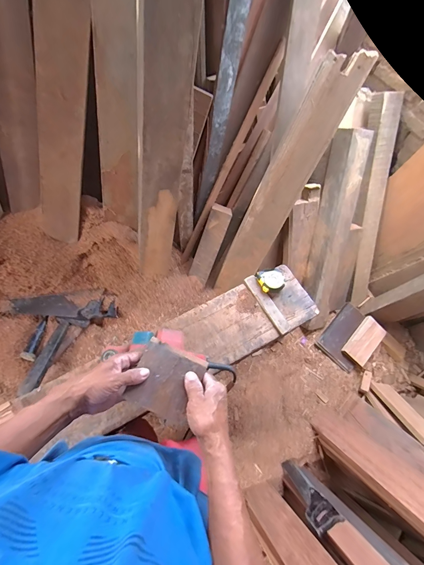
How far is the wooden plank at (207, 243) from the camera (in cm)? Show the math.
Endpoints: (224, 206), (197, 278)
Actual span: about 31.1 cm
Apparent span = sqrt((224 - 197)^2 + (278 - 206)^2) = 77 px
Focal length: about 300 px
Depth = focal length * actual span / apparent span = 300 * 31.1 / 77 = 121.2 cm
